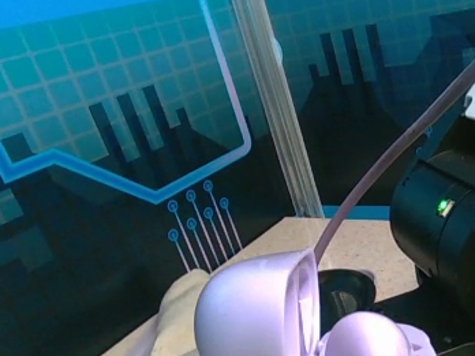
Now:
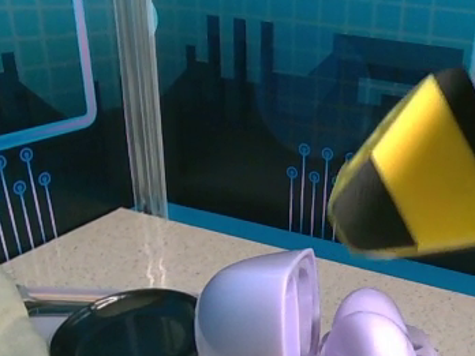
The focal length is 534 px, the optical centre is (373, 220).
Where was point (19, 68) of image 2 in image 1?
[190, 118]
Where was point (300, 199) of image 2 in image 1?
hidden
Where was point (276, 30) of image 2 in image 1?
[379, 29]
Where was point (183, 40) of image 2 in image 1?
[305, 61]
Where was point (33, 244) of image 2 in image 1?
[226, 256]
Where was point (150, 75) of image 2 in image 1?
[286, 99]
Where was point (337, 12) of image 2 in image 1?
out of view
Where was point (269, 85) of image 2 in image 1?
[384, 79]
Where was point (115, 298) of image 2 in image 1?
hidden
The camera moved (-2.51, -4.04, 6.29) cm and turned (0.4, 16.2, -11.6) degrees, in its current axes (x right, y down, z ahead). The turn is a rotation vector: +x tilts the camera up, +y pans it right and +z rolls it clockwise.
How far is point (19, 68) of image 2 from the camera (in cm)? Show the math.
In image 1: (190, 118)
Lens distortion: too large to triangulate
Depth by eye ≈ 63.9 cm
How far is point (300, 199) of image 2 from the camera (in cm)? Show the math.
In image 1: hidden, so can't triangulate
Depth by eye ≈ 80.5 cm
